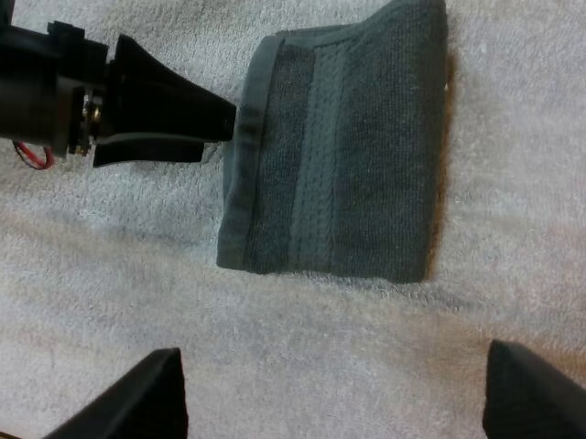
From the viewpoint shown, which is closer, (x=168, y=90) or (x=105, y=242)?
(x=168, y=90)

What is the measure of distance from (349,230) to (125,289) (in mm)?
172

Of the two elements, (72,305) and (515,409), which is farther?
(72,305)

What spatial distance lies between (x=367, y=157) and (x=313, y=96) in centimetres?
5.7

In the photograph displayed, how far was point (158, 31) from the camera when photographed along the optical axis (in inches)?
16.98

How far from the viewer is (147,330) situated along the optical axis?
0.39 metres

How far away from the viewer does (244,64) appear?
15.79 inches

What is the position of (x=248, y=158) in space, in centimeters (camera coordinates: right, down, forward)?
(-3.2, -4.4, 35.4)

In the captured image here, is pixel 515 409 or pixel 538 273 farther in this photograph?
pixel 538 273

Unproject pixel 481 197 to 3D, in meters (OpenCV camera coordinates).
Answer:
(0.108, -0.018, 0.332)

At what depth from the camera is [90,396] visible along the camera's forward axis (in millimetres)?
393

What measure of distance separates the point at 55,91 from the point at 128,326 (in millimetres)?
186

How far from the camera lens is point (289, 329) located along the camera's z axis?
1.167 feet

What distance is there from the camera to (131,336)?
15.42 inches

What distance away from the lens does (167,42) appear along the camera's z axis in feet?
1.40

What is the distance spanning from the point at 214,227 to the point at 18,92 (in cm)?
15.7

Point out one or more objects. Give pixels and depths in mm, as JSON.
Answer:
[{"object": "towel", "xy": [348, 156], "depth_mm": 335}]

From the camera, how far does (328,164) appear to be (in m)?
0.34
